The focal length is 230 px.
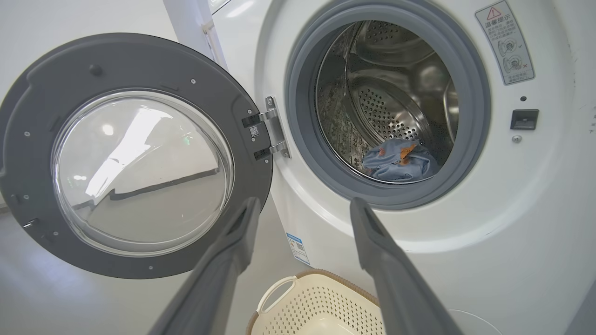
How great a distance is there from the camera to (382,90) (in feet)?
1.90

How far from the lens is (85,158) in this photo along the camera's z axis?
1.048ft

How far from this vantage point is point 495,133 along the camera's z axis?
0.768ft

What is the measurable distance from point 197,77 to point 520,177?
45.9cm

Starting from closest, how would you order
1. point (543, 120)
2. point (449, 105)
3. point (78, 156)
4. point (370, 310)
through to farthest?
1. point (543, 120)
2. point (78, 156)
3. point (370, 310)
4. point (449, 105)

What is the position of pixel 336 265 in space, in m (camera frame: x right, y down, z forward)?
(0.087, 0.232, 0.525)

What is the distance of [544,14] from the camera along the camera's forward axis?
16.7cm

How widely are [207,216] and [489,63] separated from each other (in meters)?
0.47

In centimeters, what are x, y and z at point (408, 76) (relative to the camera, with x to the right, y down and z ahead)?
(26.4, -21.9, 54.1)

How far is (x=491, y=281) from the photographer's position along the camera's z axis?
282 millimetres

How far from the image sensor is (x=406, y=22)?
23.2 cm

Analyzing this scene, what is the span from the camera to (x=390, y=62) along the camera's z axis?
538 mm

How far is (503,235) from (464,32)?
8.95 inches

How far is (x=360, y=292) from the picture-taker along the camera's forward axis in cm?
40.8

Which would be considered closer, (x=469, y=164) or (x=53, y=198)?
(x=469, y=164)

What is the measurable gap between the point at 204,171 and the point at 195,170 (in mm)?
16

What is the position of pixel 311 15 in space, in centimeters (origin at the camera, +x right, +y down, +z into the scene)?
(1.8, -21.2, 31.1)

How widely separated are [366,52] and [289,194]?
1.271ft

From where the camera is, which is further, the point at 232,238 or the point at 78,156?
the point at 78,156

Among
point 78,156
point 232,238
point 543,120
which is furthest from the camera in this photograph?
point 78,156

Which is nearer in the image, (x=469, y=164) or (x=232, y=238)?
(x=232, y=238)

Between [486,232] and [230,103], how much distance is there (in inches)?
16.82

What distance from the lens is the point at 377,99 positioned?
1.952 feet
